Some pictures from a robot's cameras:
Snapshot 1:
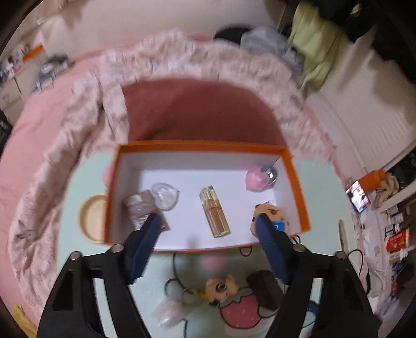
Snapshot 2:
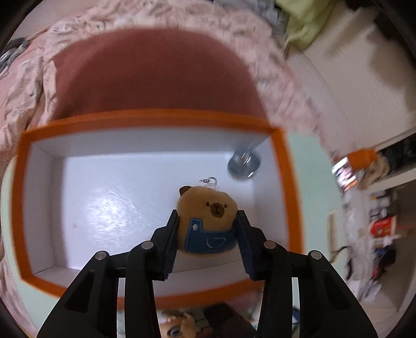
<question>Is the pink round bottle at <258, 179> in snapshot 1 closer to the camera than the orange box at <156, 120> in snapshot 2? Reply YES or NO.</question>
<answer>NO</answer>
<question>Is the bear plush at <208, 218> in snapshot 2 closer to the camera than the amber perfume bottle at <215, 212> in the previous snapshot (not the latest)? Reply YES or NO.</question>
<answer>YES</answer>
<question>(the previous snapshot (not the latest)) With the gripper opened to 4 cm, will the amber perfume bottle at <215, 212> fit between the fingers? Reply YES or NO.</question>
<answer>YES</answer>
